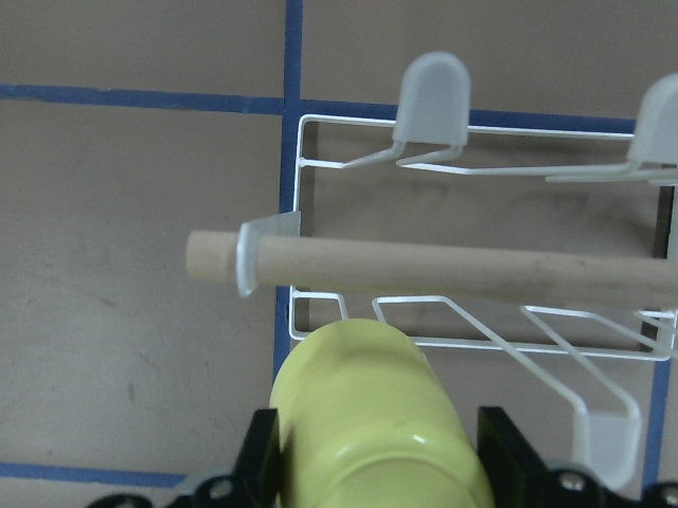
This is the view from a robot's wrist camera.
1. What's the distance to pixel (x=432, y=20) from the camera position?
Roughly 28.5 cm
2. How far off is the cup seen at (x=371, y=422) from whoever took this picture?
Roughly 12.8 cm
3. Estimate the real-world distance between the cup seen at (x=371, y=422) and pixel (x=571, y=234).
Roughly 22.0 cm
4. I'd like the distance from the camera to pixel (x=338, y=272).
Roughly 12.5 cm
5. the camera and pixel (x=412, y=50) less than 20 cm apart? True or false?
False
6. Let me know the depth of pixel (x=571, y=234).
Roughly 29.6 cm
